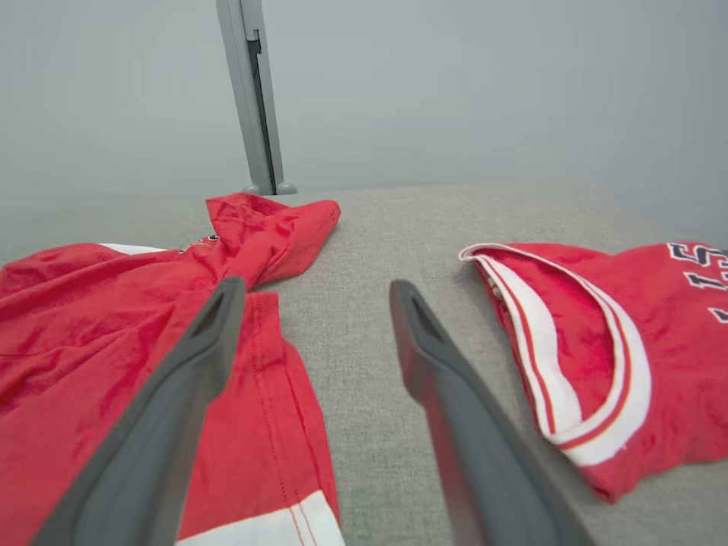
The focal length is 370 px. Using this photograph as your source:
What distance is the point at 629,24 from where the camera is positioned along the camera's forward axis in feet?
1.862

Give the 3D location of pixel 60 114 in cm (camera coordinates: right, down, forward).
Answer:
(-53.4, -28.2, 58.1)

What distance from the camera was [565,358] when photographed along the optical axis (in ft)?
0.733

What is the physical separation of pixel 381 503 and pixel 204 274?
0.181 metres

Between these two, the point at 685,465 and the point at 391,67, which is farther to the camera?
the point at 391,67

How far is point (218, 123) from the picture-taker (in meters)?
0.619

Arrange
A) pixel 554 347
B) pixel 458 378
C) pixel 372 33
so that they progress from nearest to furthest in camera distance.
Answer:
pixel 458 378 < pixel 554 347 < pixel 372 33

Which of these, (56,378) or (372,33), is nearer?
(56,378)

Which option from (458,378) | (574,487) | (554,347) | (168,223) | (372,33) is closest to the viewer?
(458,378)

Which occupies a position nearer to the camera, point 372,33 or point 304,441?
point 304,441

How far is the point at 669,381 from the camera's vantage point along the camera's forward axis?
0.683 ft

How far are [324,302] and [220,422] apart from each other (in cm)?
10.8

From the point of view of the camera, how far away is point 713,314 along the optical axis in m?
0.241

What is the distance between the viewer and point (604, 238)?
1.153 ft

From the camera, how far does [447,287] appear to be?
11.24 inches

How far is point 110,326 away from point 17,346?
5.4cm

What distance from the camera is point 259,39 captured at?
0.548m

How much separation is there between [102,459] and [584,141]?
2.626ft

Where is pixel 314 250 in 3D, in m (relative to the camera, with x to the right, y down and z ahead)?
(-0.041, -0.019, 0.303)

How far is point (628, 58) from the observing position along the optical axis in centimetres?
59.8

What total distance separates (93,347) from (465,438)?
23.0 centimetres

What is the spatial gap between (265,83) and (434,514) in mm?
623

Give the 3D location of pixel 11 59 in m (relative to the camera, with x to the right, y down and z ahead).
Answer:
(-0.576, -0.353, 0.520)
